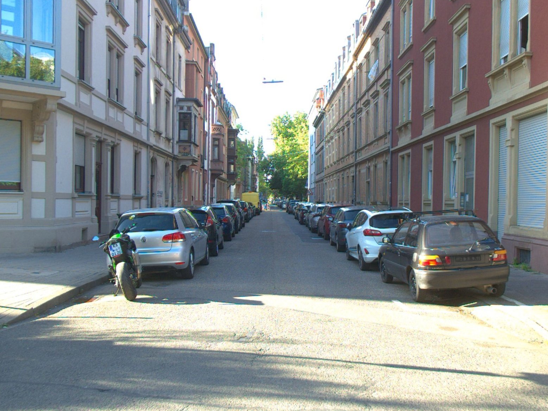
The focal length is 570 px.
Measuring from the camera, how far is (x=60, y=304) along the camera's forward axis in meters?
9.29

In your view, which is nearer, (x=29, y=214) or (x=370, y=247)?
(x=370, y=247)

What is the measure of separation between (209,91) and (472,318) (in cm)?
4688

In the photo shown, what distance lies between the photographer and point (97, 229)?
1919 cm

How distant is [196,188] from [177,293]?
3647 centimetres

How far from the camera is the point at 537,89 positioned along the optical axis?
41.7 feet

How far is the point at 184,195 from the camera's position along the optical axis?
3834cm

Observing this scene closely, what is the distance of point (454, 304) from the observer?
949 cm

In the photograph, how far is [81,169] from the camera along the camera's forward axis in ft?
61.6

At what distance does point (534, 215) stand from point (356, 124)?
27.8m

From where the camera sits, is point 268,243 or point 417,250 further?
point 268,243

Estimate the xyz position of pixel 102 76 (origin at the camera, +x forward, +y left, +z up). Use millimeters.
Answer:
(19809, 5951, 4261)

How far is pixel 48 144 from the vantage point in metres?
15.6

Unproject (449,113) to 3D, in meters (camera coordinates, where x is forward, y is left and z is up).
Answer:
(19.54, -6.09, 3.04)

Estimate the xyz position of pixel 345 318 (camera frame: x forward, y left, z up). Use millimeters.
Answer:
(8025, -1008, -1520)

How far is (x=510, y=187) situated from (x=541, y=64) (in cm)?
306

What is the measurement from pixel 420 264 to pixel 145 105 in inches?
788

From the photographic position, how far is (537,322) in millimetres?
7671

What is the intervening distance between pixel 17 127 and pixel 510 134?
12.9m

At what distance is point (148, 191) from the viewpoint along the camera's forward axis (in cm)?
2740

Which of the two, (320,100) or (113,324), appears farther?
(320,100)

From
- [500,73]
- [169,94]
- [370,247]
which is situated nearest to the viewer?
[370,247]

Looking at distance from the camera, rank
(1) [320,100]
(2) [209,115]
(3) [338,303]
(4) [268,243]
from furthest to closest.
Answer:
1. (1) [320,100]
2. (2) [209,115]
3. (4) [268,243]
4. (3) [338,303]
